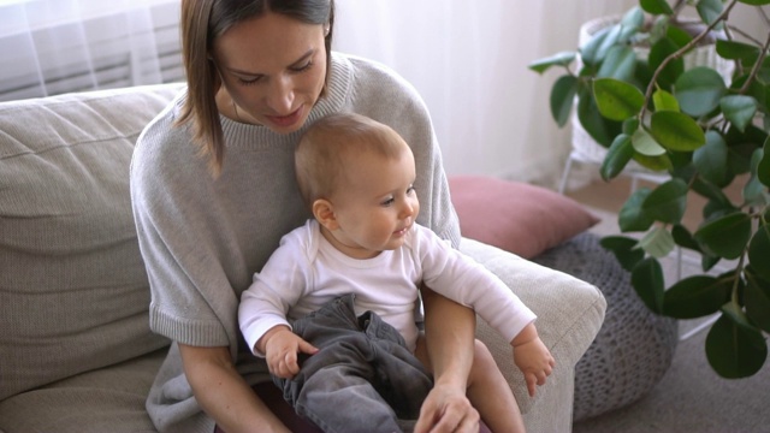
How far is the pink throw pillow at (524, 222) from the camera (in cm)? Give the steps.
Edge pixels: (449, 178), (593, 226)
Actual span ≈ 35.3 cm
Apparent span = sqrt((593 - 449)^2 + (226 - 178)^2) = 152 px
Focal length ≈ 900 px
Depth = focal length * actual span / apparent span = 900 * 35.3 / 152 = 209.0 cm
